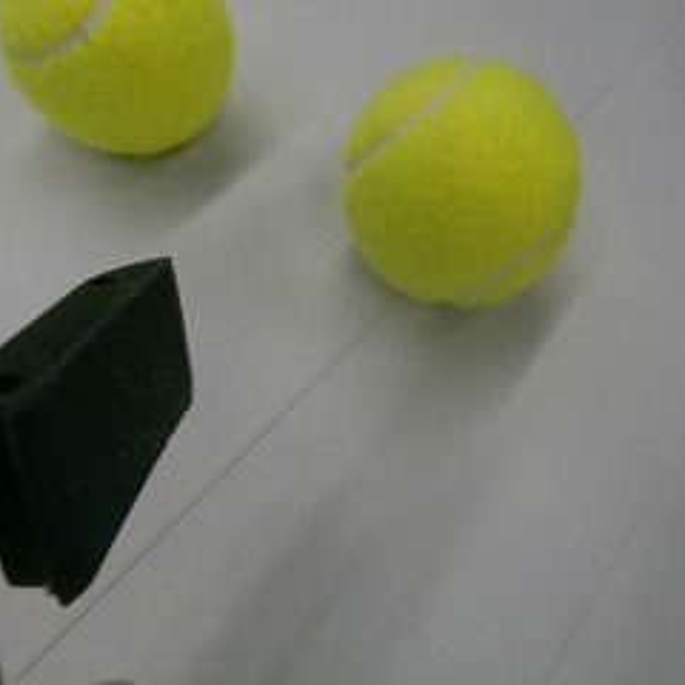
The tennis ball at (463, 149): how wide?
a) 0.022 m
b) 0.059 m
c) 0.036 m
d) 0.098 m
b) 0.059 m

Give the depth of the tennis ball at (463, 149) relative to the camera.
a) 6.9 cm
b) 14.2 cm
b) 14.2 cm

